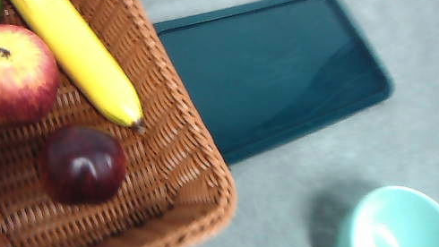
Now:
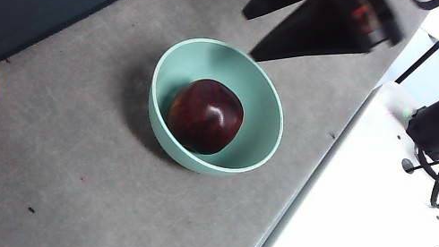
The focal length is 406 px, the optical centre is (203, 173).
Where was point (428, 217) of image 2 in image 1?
out of view
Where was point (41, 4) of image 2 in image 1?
[263, 125]
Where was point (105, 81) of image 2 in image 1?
[299, 200]
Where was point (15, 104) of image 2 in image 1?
hidden
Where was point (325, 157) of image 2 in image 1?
out of view
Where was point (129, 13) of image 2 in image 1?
[330, 141]
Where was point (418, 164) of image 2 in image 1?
out of view
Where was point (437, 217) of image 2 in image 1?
out of view
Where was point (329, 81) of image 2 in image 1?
out of view
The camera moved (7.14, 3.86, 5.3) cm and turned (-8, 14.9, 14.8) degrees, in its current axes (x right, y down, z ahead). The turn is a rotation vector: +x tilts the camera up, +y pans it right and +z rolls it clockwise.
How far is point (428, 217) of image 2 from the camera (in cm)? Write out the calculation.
Same point in image 1: out of view, so can't triangulate
Estimated depth ≈ 48.0 cm
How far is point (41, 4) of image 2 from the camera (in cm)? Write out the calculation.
Same point in image 1: (263, 125)
Lens distortion: small
With the camera's turn undone = (263, 125) rotated by (8, -14.9, -14.8) degrees = (136, 66)
Disparity in x = 136 - 41 = 95 px
Pixels from centre = 136 - 203 = -67 px
Depth = (focal length × move right - pixels from centre × move ahead) / disparity = (406 × 7.14 - (-67) × 5.3) / 95 = (2898.84 - (-355.1)) / 95 = 3253.94 / 95 = 34.3 cm
